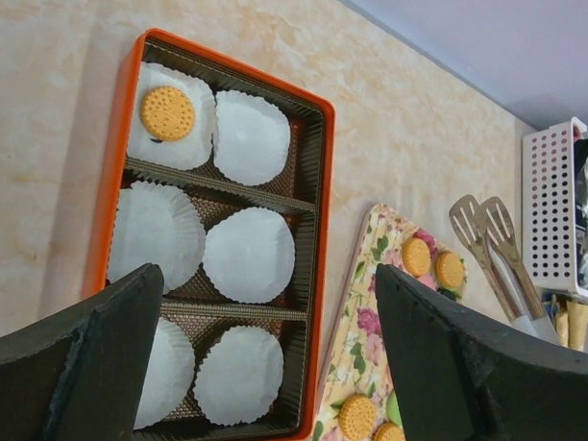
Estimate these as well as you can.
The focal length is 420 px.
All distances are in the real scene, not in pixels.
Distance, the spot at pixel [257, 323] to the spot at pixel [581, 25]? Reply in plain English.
The distance of the spot at pixel [257, 323] from the spot at pixel [581, 25] is about 22.1 in.
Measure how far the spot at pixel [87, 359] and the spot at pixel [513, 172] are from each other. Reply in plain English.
The actual distance between the spot at pixel [87, 359] and the spot at pixel [513, 172] is close to 31.7 in.
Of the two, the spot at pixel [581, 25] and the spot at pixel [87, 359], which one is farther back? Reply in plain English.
Between the spot at pixel [581, 25] and the spot at pixel [87, 359], the one lying at greater depth is the spot at pixel [581, 25].
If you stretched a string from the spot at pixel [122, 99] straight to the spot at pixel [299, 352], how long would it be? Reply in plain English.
From the spot at pixel [122, 99] to the spot at pixel [299, 352] it is 10.6 in.
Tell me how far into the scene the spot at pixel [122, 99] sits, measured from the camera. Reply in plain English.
The spot at pixel [122, 99] sits 12.2 in from the camera.
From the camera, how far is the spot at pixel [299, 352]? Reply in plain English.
The distance between the lens and the spot at pixel [299, 352] is 15.4 in.
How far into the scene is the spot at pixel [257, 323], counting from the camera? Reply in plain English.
The spot at pixel [257, 323] lies at roughly 15.7 in from the camera.
